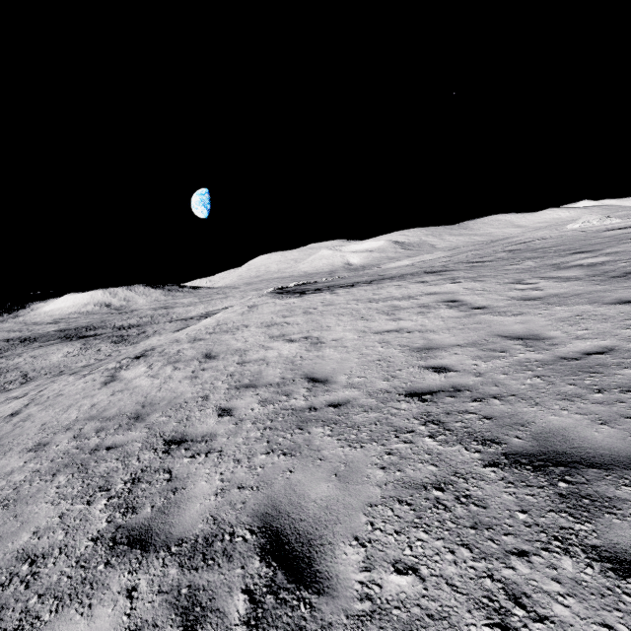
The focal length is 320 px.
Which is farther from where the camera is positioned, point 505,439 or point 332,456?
point 332,456

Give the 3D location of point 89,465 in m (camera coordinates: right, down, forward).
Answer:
(-3.70, 2.46, 5.16)

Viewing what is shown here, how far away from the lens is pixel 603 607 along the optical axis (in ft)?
5.45

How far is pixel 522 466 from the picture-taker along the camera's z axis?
2830mm

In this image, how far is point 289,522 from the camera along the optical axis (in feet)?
9.39

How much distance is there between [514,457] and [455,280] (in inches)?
424

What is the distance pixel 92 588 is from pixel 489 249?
25632mm

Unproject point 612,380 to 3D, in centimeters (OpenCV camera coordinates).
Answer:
(374, 81, 397)

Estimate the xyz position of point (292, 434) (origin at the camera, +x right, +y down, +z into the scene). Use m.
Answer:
(-0.34, 1.72, 4.57)

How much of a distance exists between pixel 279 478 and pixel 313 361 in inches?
175

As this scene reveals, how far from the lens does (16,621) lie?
8.50ft

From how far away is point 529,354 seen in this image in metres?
5.44

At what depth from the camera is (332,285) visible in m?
23.3

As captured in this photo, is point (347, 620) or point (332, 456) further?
point (332, 456)

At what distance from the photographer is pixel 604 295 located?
23.9ft

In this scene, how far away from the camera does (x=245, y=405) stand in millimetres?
6215

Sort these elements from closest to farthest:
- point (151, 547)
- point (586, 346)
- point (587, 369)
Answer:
point (151, 547), point (587, 369), point (586, 346)

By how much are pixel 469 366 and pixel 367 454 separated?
9.70 feet

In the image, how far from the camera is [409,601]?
1938mm

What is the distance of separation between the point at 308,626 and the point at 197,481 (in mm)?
2468

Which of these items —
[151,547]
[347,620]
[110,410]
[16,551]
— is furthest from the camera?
[110,410]

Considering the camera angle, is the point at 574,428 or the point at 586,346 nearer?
the point at 574,428

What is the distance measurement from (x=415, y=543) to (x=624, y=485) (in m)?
1.65
